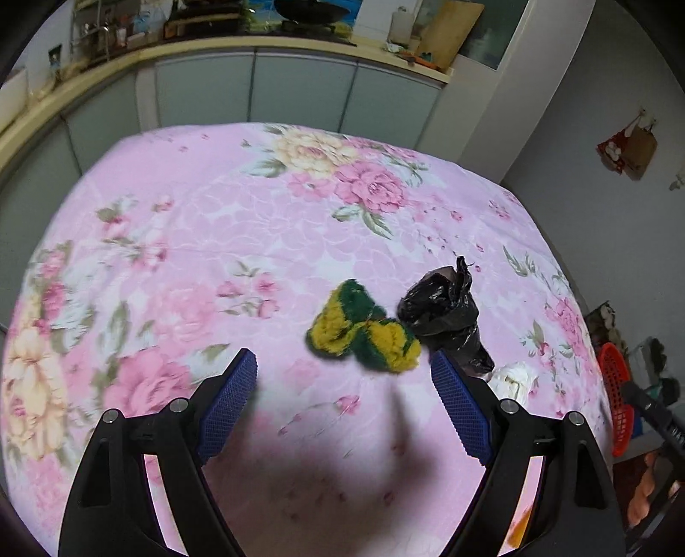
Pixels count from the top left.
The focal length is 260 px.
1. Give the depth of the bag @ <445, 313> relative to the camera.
Close to 14.9 cm.
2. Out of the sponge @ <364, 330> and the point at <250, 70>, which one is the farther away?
The point at <250, 70> is further.
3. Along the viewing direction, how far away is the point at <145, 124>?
The camera is 64.7 cm from the point at <145, 124>.
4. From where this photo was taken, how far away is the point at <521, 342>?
It's about 20.0 cm away.
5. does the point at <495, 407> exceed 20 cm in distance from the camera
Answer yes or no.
no
